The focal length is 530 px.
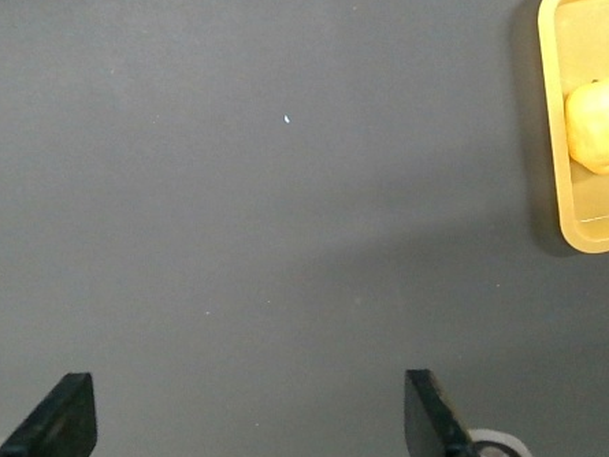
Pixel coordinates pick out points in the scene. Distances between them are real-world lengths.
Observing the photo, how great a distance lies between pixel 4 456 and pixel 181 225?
432 millimetres

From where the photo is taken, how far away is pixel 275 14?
19.13 inches

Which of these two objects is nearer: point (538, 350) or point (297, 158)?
point (297, 158)

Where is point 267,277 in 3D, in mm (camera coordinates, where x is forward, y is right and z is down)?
(552, -38, 50)

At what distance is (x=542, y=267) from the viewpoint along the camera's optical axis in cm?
55.7

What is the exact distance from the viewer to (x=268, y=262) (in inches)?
21.56

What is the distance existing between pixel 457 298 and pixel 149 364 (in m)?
0.336

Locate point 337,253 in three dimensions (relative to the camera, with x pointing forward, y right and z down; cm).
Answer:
(54.7, 3.3, 2.5)

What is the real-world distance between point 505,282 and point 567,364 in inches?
4.72

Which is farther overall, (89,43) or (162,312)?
(162,312)

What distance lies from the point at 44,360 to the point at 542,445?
1.833 ft

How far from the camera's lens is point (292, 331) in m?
0.568

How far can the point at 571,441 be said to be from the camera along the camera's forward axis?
60.9 centimetres

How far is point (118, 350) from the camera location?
1.865ft

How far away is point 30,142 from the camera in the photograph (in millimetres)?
509

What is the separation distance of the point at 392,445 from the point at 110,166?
0.430 m

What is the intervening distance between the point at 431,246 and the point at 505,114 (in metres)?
0.149

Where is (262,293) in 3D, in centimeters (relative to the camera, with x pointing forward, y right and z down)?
(55.6, -4.4, 6.7)

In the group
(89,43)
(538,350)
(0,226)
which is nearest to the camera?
(89,43)

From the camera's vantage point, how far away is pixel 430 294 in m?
0.562

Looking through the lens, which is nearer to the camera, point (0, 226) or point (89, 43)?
point (89, 43)

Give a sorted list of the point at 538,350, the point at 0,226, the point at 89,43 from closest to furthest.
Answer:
the point at 89,43
the point at 0,226
the point at 538,350

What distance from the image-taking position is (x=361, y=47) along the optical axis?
49.6cm
